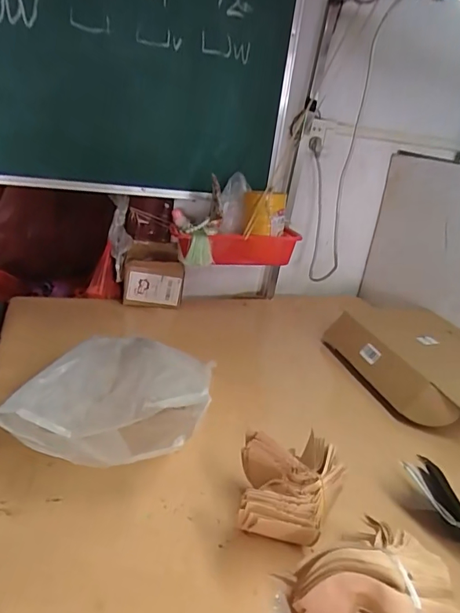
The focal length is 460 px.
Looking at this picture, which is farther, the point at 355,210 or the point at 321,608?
the point at 355,210

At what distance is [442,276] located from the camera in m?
1.275

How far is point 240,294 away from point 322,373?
1.376 feet

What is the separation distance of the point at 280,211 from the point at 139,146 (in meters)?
0.558

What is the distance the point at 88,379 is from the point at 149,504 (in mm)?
199

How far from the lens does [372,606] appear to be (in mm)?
443

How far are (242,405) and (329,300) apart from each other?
440 millimetres

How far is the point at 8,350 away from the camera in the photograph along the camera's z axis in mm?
879

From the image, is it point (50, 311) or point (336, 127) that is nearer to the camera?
point (50, 311)

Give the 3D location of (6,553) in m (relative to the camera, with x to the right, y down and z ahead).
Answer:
(-0.245, 0.270, 0.502)

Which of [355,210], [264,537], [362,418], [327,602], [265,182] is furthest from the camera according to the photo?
[355,210]

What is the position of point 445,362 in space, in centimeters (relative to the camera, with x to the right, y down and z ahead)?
(49.5, 13.0, 105.5)

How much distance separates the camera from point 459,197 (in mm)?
1133

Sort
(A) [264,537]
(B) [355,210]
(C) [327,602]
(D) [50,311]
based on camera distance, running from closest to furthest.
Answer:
(C) [327,602] < (A) [264,537] < (D) [50,311] < (B) [355,210]

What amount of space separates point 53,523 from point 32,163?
805 millimetres

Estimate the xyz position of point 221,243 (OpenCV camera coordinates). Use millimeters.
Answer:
(-21, -150, 1088)

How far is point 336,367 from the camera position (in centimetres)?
109.0

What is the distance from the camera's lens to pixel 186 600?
1.599 feet

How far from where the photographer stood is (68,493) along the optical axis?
1.939 feet

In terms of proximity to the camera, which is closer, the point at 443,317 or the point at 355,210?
the point at 443,317

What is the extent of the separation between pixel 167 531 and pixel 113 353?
29.7cm

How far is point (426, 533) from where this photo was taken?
2.024ft

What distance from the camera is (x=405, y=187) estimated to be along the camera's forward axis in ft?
4.137
